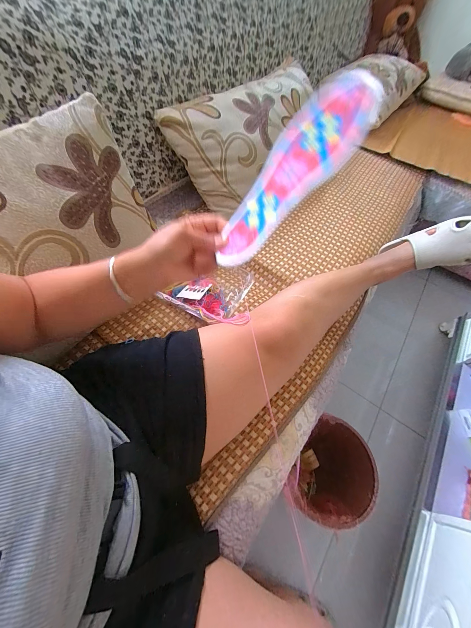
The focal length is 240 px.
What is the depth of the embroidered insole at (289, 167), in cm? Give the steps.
Edge pixels: (373, 75), (217, 262)
Real size ≈ 28.5 cm
Size in pixels = sqrt((373 - 217)^2 + (262 - 75)^2) = 244 px
Depth = focal length * real size / size in pixels = 240 * 28.5 / 244 = 28.0 cm
